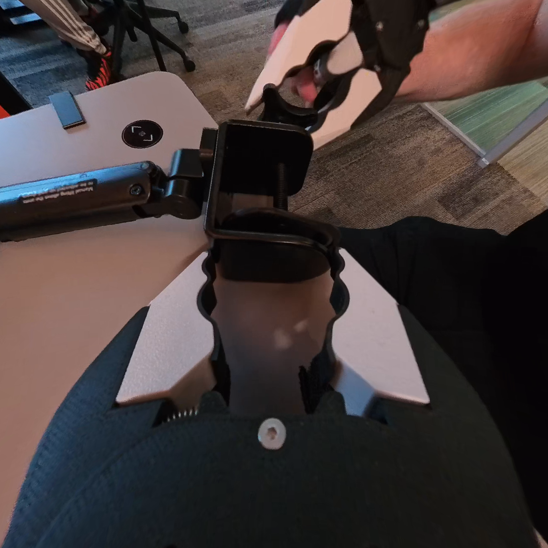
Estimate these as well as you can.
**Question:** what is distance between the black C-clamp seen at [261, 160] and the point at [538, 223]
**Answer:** 36.2 cm

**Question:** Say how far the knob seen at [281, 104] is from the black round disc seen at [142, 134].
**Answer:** 13.2 cm

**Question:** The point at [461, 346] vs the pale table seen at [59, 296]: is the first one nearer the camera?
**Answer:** Nope

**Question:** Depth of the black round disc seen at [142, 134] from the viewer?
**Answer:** 20.9 cm

